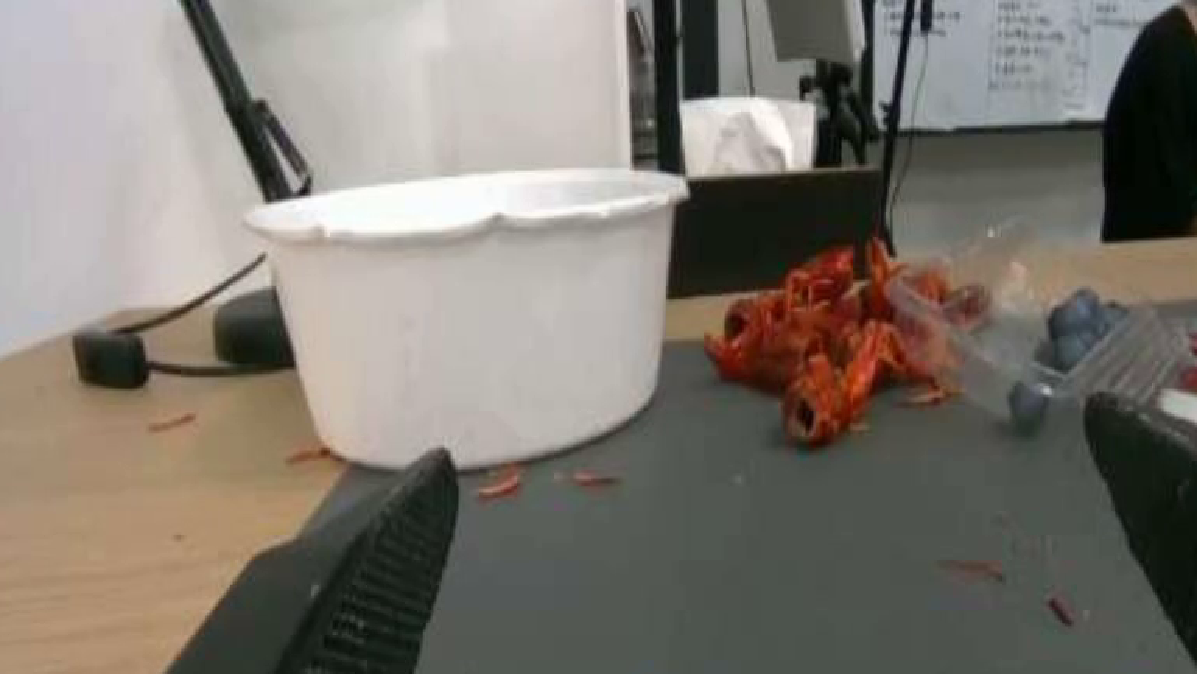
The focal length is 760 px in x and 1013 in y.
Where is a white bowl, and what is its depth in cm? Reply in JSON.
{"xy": [472, 313], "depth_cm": 32.2}
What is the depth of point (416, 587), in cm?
10.4
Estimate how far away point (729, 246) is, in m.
0.66
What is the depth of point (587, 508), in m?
0.31
